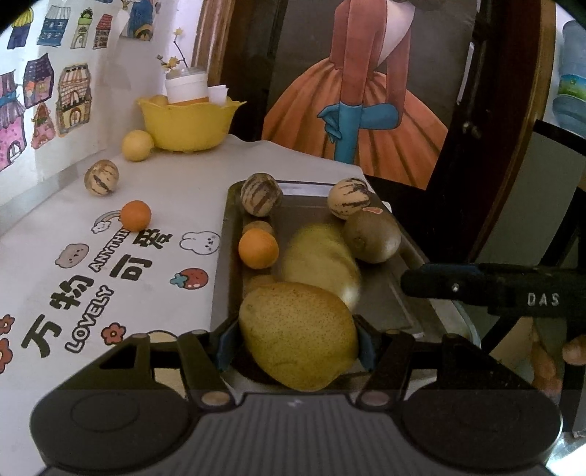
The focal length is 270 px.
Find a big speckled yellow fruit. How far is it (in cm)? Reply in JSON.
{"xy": [297, 329], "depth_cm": 11.5}
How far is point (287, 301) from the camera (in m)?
0.124
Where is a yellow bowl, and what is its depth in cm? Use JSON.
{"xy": [200, 126], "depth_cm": 41.7}
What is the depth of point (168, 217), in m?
0.276
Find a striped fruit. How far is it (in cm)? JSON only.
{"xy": [261, 192], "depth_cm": 28.4}
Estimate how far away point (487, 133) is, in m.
0.660
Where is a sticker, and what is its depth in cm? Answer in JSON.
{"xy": [74, 253], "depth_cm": 19.4}
